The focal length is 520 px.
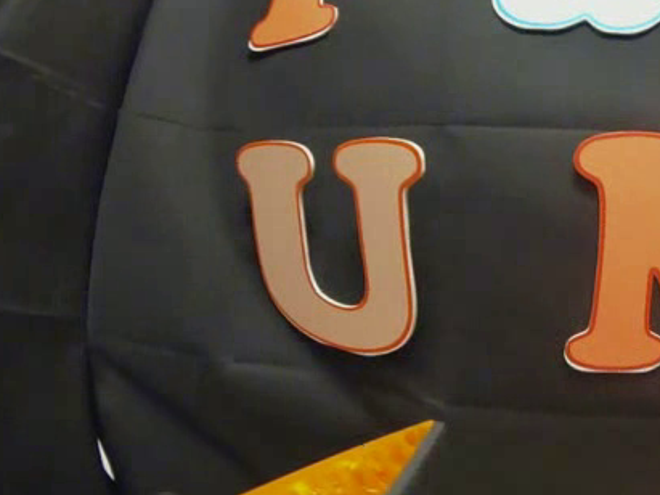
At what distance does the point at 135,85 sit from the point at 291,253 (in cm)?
48.7

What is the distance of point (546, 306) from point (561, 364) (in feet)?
0.284

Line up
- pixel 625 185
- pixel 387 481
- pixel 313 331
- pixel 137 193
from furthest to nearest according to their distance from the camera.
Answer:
pixel 137 193, pixel 313 331, pixel 625 185, pixel 387 481

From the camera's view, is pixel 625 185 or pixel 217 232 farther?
pixel 217 232

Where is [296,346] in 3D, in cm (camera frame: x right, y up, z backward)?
(-5.8, -16.3, -75.9)

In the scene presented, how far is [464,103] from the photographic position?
0.605 m

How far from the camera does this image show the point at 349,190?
2.258 feet

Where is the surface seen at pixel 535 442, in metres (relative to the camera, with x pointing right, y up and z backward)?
(0.244, -0.304, -0.606)

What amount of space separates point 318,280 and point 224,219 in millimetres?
194

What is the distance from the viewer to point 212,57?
0.809 metres

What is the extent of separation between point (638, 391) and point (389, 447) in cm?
52.9

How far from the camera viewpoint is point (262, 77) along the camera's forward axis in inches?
29.69

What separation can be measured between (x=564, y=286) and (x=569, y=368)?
12.0cm

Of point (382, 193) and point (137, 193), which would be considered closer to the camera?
point (382, 193)

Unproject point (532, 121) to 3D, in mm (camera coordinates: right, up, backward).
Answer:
(239, 174, -565)

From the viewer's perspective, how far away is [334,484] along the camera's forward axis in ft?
0.411

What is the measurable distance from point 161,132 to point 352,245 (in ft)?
1.384

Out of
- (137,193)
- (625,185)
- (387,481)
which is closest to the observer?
(387,481)

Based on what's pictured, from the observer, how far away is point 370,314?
67.9cm

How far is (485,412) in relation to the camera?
630 millimetres

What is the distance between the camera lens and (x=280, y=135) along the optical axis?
736mm

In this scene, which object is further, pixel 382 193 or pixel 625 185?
pixel 382 193

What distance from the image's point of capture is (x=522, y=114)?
57.1 cm
